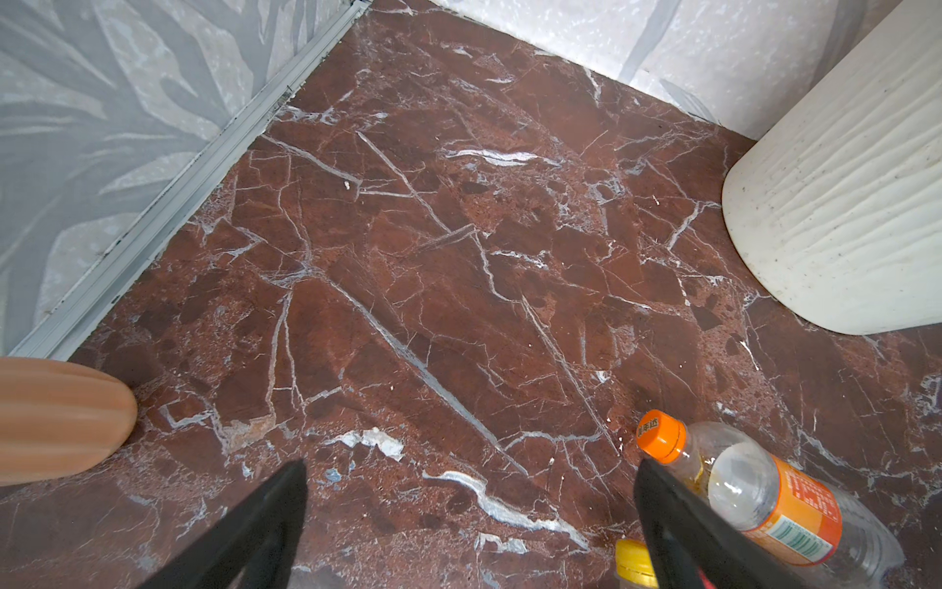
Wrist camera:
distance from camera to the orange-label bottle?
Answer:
206 mm
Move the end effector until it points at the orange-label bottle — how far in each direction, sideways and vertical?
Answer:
208 mm right, 129 mm down
